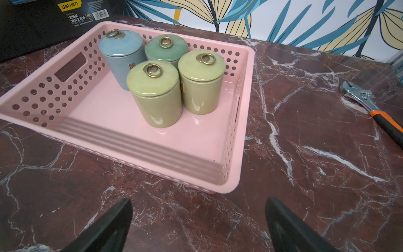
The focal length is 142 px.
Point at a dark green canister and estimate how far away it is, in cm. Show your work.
Location: (167, 48)
Edge pixels: (147, 42), (184, 54)
Size in pixels = √((184 − 147)² + (54 − 42)²) = 39 px
Actual size ≈ 7.5 cm
Depth = focal length × actual size / size in pixels = 142 × 7.5 / 39 = 27.3 cm
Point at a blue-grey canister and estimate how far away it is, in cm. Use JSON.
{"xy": [121, 59], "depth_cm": 25.8}
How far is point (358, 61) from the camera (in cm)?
39.5
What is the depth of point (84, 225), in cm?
19.4
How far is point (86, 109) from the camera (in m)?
0.292
